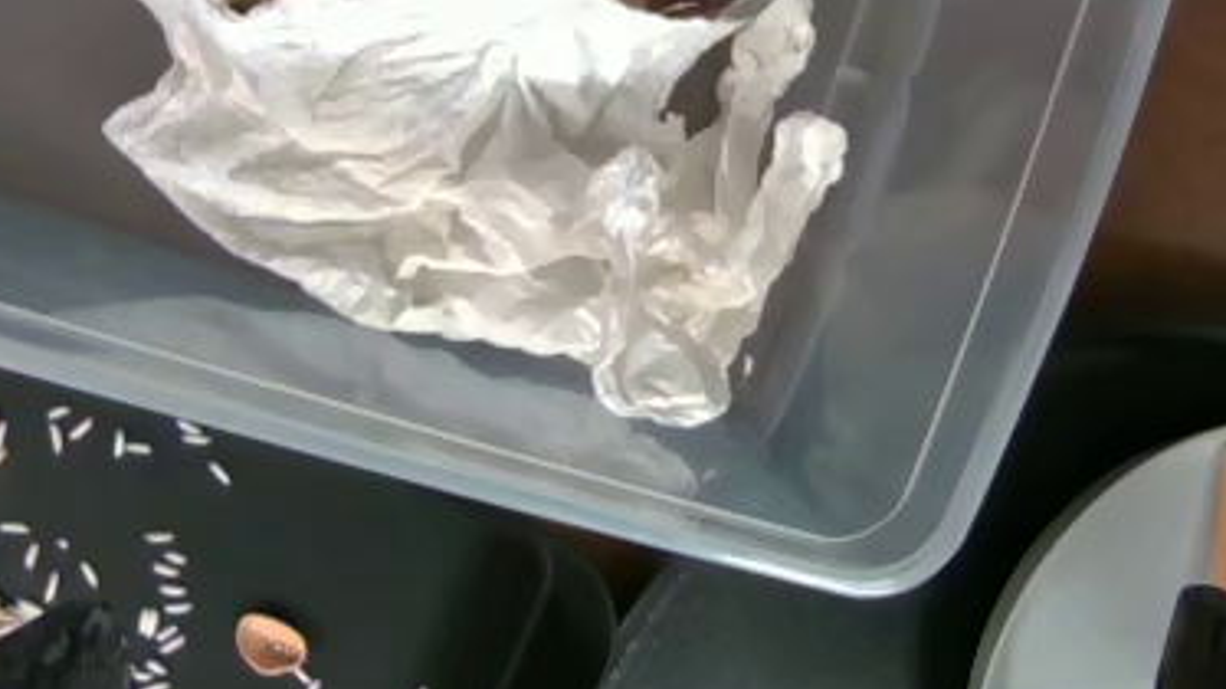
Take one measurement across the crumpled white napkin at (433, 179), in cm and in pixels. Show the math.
Physical size ≈ 15.9 cm
Edge pixels: (130, 157), (817, 207)
Apparent size = sqrt((817 - 130)^2 + (207 - 157)^2) = 689 px
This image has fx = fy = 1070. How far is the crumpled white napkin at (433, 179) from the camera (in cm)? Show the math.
Depth = focal length * physical size / apparent size = 1070 * 15.9 / 689 = 24.7 cm
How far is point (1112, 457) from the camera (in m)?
0.32
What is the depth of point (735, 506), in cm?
21.8
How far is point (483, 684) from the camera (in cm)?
28.5
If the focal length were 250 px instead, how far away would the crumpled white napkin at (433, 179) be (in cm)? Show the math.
Depth = focal length * physical size / apparent size = 250 * 15.9 / 689 = 5.8 cm
